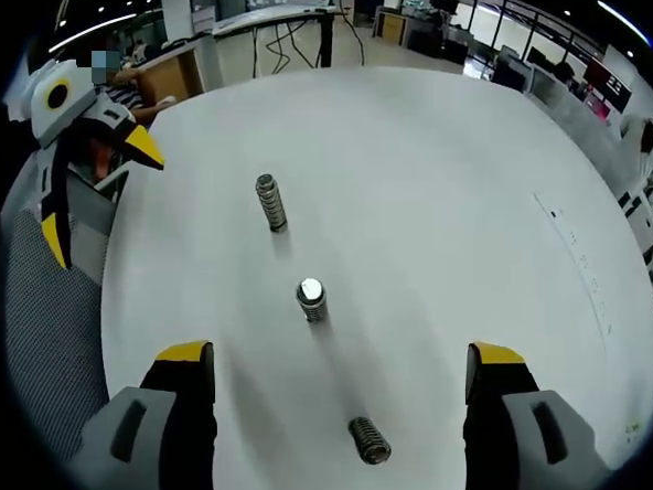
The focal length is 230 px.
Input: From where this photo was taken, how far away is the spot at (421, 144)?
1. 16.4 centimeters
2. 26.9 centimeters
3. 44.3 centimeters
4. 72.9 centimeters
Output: 2.
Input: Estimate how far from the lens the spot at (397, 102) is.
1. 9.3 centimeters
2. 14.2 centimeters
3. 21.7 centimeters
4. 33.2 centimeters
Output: 4.
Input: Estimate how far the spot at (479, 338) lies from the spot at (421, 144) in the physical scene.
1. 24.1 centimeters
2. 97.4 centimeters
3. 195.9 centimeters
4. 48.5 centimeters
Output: 1.
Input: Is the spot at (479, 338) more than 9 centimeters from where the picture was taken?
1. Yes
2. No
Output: 1.
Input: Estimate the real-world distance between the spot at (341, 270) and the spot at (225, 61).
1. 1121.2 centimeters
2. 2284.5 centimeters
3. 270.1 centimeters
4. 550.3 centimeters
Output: 3.
